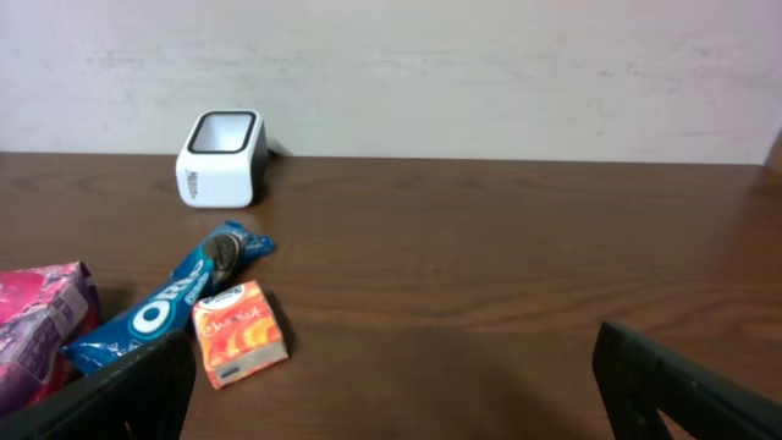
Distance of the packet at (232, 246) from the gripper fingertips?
11.7 inches
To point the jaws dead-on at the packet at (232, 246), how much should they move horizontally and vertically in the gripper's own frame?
5.6 inches left / 4.0 inches down
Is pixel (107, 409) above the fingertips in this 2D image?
no
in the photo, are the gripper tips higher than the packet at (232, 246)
no
